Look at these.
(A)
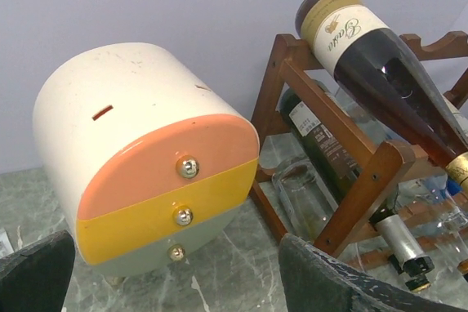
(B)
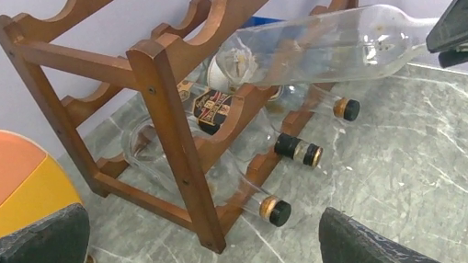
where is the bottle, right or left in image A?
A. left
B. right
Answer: B.
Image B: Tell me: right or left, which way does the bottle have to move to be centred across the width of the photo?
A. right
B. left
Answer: B.
